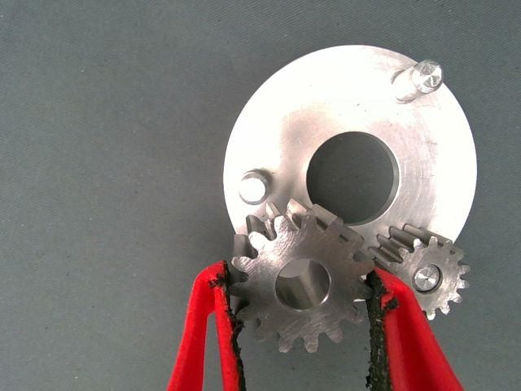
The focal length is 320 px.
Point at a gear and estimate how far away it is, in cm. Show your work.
Pixel: (303, 305)
Edges: (299, 336), (304, 207)
Size in pixels = √((304 − 299)² + (336 − 207)²) = 129 px
Real size ≈ 3.6 cm
Distance from the camera = focal length × real size / size in pixels = 320 × 3.6 / 129 = 8.9 cm
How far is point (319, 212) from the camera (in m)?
0.09
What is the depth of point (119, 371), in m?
0.18
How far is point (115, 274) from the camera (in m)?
0.17
